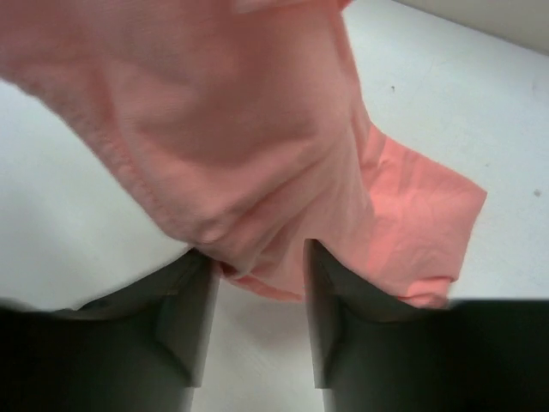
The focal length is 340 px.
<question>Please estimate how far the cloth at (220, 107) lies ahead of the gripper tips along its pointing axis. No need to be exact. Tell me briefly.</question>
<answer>Around 1 centimetre forward.</answer>
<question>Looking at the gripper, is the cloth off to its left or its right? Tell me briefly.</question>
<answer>The answer is left.</answer>
